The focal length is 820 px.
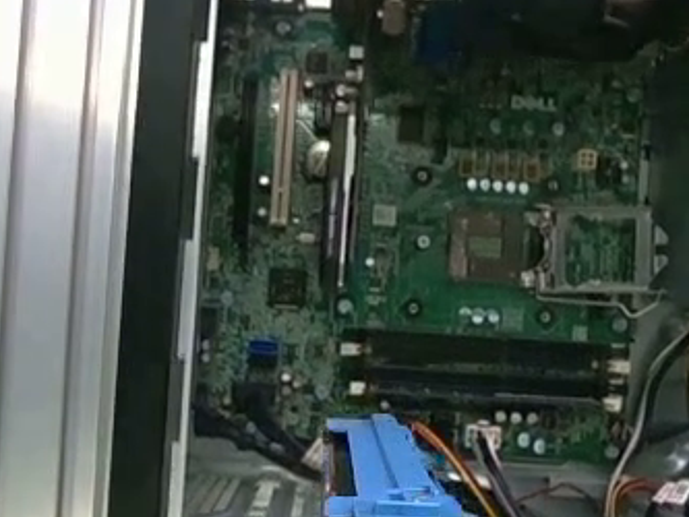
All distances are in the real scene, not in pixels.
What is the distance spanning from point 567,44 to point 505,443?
0.213 meters

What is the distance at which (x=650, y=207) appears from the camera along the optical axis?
1.491ft

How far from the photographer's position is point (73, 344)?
1.560 feet

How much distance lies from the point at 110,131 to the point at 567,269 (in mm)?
277

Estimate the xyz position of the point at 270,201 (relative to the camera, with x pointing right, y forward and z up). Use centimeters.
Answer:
(-4.1, 46.1, 3.1)

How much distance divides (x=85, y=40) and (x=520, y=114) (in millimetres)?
258

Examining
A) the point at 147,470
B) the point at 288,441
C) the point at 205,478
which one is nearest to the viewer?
the point at 147,470

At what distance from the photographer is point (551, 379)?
454 millimetres

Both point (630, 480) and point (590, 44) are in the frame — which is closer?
point (590, 44)

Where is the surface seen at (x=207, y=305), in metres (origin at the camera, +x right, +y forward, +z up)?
(-0.076, 0.458, -0.026)

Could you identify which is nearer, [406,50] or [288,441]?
[288,441]

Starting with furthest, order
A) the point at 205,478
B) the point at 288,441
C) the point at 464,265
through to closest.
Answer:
1. the point at 464,265
2. the point at 205,478
3. the point at 288,441

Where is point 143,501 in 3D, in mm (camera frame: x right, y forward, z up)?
(-74, 298, -90)

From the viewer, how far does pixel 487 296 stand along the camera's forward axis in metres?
0.465

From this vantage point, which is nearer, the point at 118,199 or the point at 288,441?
the point at 288,441

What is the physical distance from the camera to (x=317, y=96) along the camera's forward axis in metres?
0.466

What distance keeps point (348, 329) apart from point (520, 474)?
13.0 cm

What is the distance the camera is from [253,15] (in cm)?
47.5

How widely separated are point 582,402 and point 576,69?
19.0 cm

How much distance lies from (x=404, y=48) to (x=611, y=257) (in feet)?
0.549

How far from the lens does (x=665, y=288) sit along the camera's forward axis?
0.440 metres

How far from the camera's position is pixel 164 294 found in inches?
12.01

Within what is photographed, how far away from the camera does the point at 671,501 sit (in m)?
0.385
